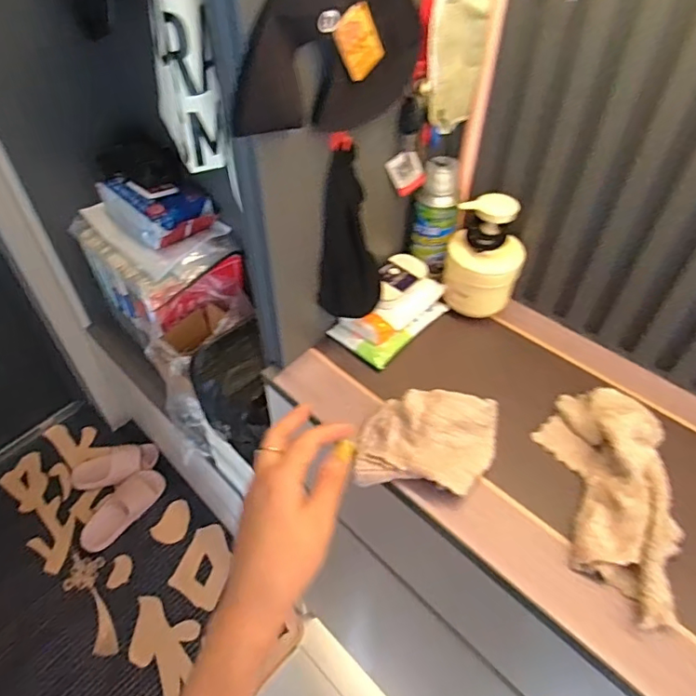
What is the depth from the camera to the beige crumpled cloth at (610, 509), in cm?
44.9
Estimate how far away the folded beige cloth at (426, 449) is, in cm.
49.1
